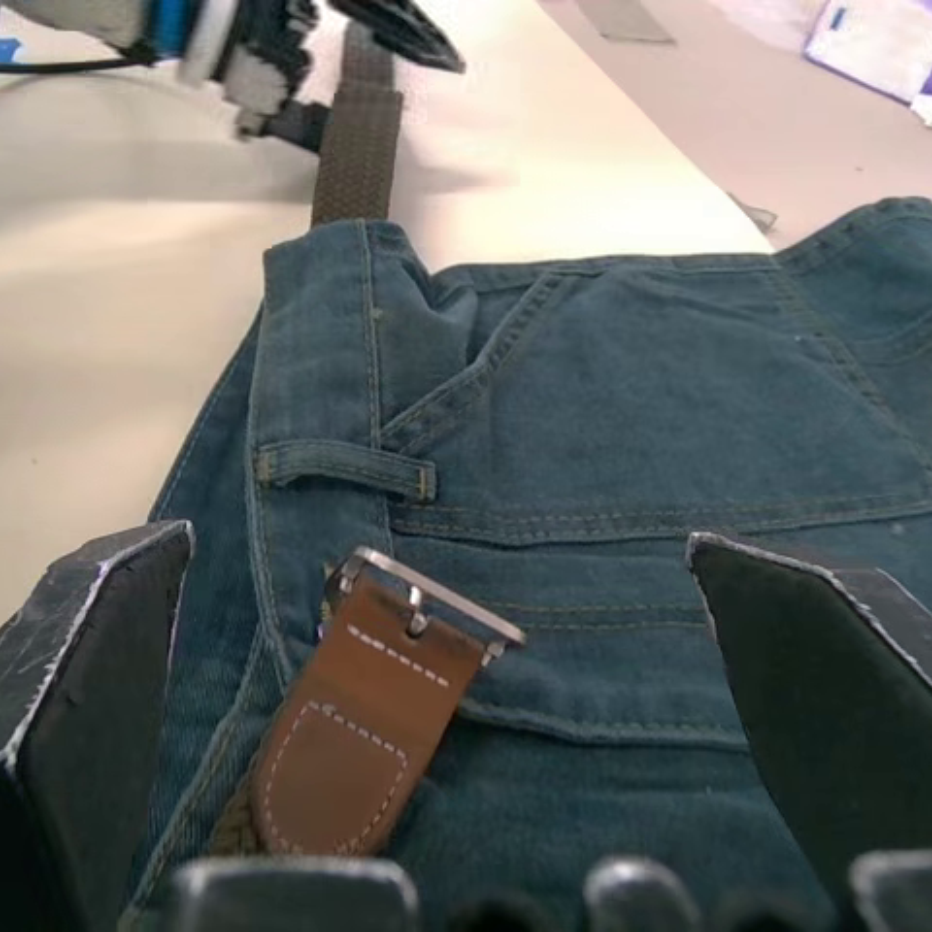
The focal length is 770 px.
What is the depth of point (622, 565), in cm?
21.9
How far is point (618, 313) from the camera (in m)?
0.308
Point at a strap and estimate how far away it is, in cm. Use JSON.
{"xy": [364, 127], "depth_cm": 29.7}
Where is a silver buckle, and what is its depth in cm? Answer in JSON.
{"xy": [364, 558], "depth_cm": 15.9}
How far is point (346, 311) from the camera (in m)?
0.258
